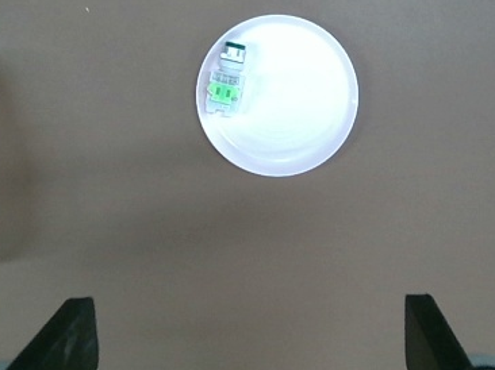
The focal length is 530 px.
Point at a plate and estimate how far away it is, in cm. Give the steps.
Location: (292, 120)
Opposite edges: (196, 95), (357, 95)
Span in the image = 357 − 196 = 161 px
Actual span ≈ 18.3 cm
Depth = focal length × actual span / span in the image = 530 × 18.3 / 161 = 60.2 cm
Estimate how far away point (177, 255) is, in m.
0.631
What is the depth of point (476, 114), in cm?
60.5
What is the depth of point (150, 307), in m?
0.638
